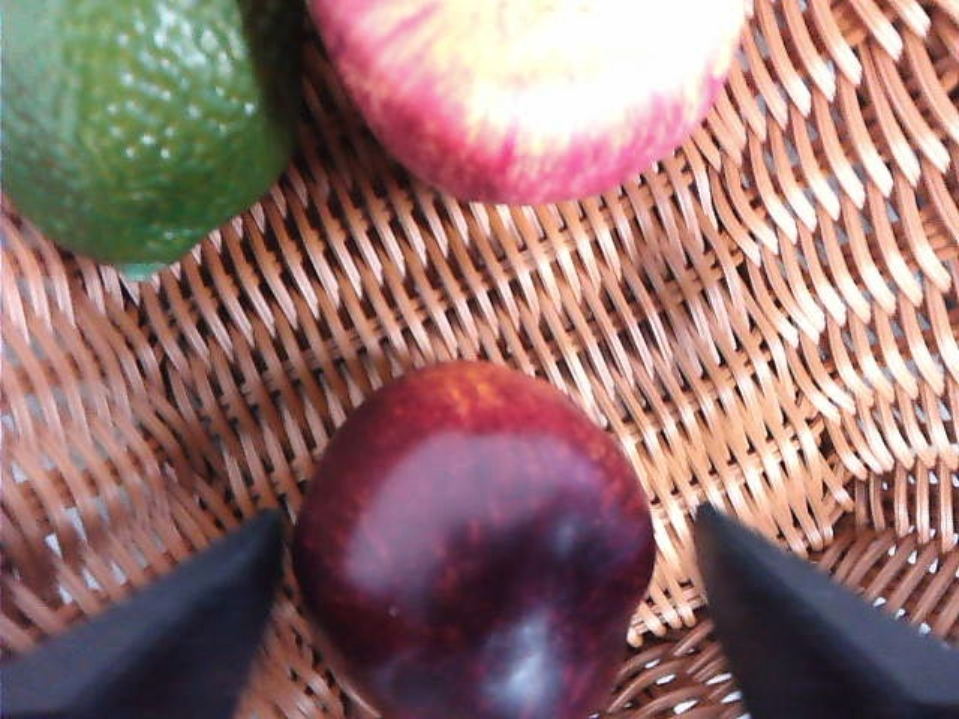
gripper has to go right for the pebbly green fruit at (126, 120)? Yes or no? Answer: no
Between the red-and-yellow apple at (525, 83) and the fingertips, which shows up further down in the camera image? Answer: the fingertips
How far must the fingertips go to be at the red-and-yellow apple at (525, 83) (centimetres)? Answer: 7.4 cm
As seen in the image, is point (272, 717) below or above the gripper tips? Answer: below
